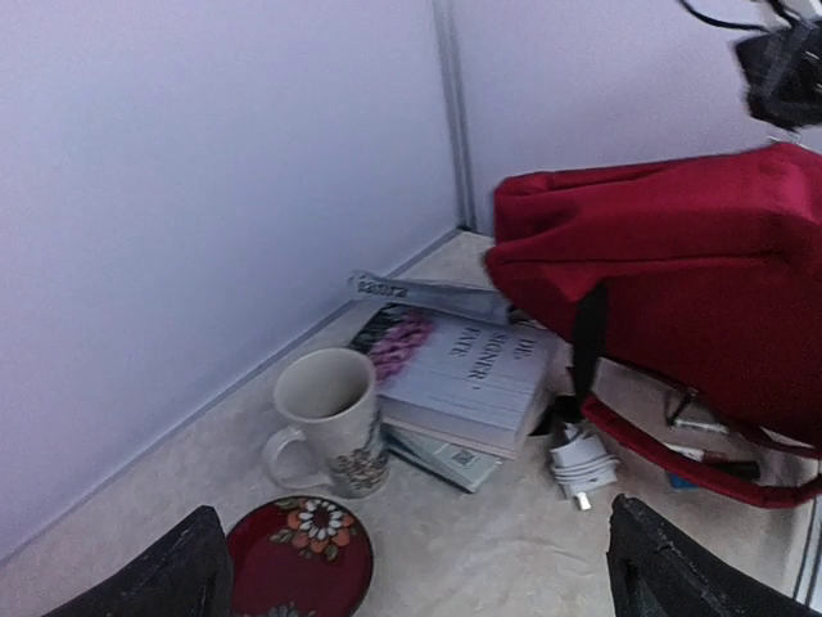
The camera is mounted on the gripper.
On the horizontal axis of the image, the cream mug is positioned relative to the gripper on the left.
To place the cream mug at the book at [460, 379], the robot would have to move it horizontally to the right in the image.
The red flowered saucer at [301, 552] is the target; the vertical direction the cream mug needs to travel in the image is down.
